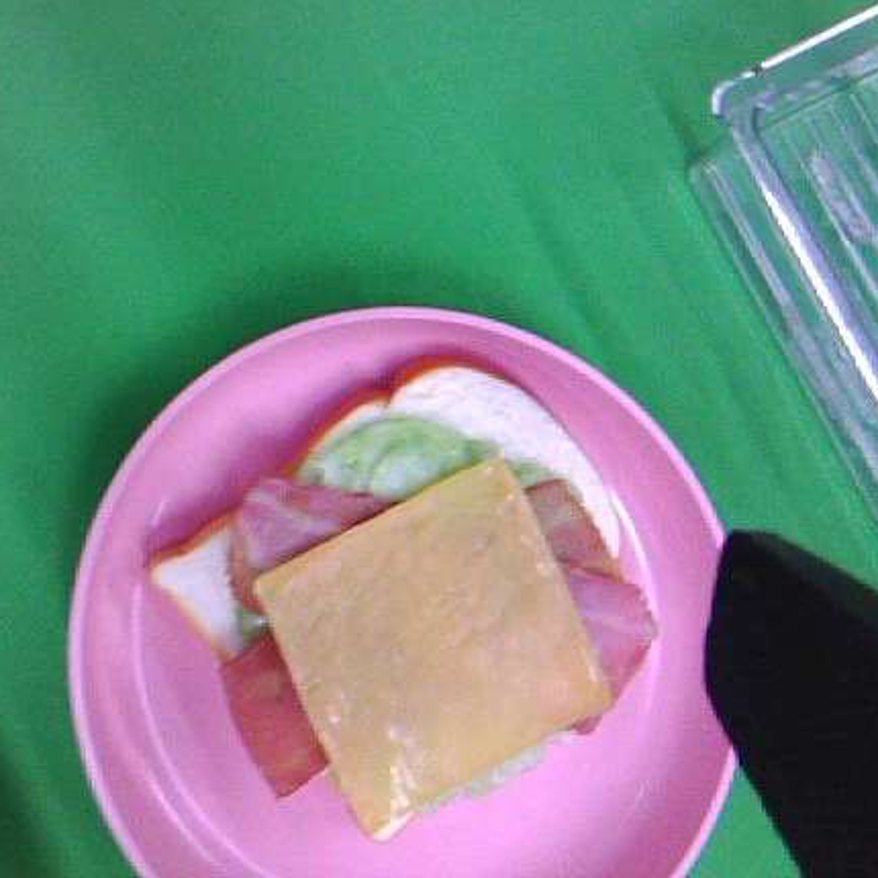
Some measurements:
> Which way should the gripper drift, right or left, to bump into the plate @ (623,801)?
right
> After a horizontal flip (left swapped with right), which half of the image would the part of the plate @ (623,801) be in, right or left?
left
